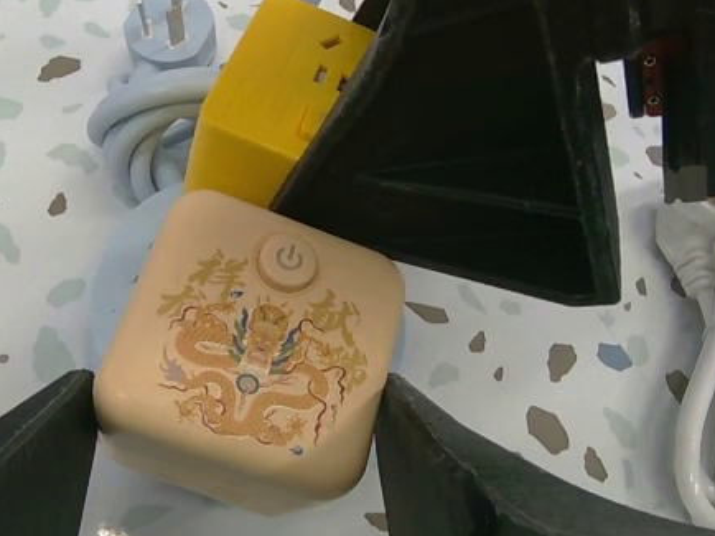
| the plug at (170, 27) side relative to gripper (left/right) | left |
